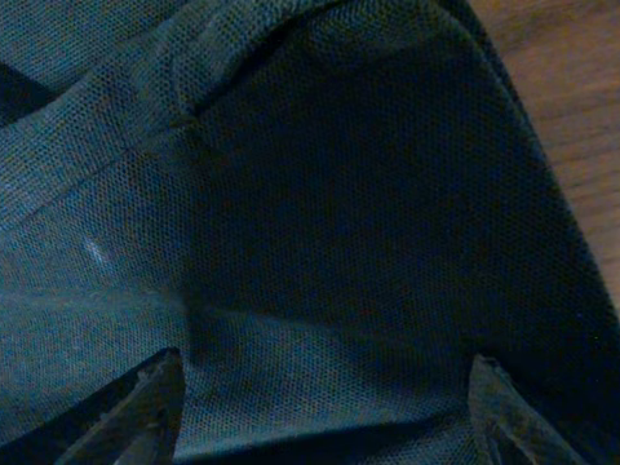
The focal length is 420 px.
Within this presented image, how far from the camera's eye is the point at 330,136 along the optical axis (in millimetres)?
89

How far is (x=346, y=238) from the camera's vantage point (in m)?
0.09

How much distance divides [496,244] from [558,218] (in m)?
0.01

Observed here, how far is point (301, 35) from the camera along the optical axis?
0.08m

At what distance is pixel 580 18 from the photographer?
74 mm

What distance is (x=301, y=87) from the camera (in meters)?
0.09

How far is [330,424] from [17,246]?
0.294ft

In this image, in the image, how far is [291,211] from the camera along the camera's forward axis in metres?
0.09

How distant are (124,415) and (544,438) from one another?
0.07 metres

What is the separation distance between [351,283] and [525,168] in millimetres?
43

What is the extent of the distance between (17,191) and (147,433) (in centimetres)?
6.6

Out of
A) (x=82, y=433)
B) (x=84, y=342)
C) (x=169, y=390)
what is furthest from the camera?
(x=84, y=342)

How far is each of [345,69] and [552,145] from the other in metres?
0.04

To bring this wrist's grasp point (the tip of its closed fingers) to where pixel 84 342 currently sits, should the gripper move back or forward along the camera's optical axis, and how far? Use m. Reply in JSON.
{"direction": "forward", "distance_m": 0.020}

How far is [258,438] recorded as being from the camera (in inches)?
4.22

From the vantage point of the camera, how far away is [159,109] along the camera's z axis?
0.09 m

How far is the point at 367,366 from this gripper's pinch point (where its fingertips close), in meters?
0.01

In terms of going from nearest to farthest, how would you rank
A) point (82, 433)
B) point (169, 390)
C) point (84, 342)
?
point (82, 433) → point (169, 390) → point (84, 342)

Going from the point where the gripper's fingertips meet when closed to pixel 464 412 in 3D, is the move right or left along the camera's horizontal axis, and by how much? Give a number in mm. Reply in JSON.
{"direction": "right", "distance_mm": 31}

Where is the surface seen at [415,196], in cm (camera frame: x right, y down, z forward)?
(2.2, -0.7, 8.6)

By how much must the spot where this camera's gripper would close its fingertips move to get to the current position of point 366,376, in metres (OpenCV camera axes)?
(0.009, -0.001, 0.003)

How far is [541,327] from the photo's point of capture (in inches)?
3.38

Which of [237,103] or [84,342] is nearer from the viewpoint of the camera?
[237,103]

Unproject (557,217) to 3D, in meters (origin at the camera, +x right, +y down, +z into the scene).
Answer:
(0.049, -0.003, 0.080)

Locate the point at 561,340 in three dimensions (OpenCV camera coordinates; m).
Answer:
(0.053, 0.023, 0.085)

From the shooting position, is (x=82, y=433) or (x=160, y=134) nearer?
(x=82, y=433)

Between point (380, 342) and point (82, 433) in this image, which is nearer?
point (82, 433)
